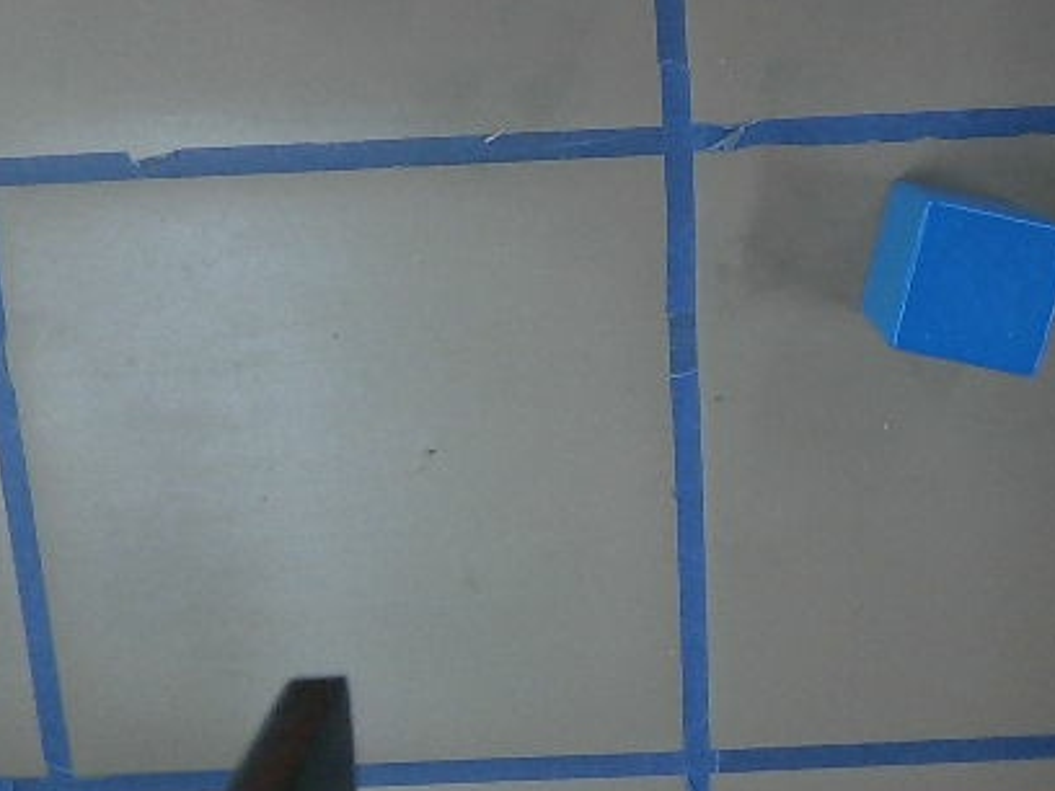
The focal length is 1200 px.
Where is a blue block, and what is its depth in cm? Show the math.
Pixel: (968, 275)
Opposite edges: (946, 358), (988, 201)
Apparent size = √((988 - 946)² + (358 - 201)²) = 163 px
Physical size ≈ 5.1 cm
Distance from the camera = focal length × physical size / apparent size = 1200 × 5.1 / 163 = 37.5 cm
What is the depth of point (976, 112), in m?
0.41
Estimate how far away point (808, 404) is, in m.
0.43
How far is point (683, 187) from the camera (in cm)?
41.8
